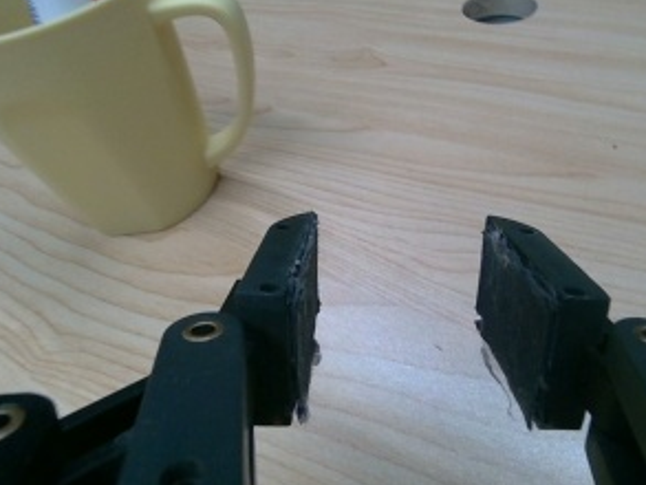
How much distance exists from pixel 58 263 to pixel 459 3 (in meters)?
0.300

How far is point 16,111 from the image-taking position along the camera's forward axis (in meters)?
0.174

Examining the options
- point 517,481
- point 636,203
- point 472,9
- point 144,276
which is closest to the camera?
point 517,481

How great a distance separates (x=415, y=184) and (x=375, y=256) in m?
0.045

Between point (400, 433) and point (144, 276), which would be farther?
point (144, 276)

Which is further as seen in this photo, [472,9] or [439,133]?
[472,9]

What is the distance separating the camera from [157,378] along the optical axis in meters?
0.062

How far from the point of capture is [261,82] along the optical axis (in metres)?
0.307

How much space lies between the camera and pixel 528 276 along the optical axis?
8.0cm

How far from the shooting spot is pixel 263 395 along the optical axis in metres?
0.079

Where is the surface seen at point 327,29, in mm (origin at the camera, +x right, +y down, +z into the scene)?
(4, -151, 339)

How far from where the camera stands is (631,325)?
0.222ft

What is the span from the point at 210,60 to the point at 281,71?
0.060 metres

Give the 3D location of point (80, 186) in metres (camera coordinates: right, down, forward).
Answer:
(-0.100, -0.023, 0.207)

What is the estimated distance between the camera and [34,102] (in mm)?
171

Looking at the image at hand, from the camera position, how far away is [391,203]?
216 millimetres

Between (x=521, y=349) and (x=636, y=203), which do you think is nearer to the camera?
(x=521, y=349)

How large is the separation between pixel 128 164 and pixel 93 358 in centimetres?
7.8

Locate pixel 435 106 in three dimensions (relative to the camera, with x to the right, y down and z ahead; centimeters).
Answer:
(6.1, -7.4, 25.6)

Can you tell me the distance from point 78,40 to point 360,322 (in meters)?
0.136

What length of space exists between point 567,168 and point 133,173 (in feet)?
0.621

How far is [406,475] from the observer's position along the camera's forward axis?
5.64 inches

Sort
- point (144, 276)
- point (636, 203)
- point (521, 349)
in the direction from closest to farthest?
1. point (521, 349)
2. point (636, 203)
3. point (144, 276)
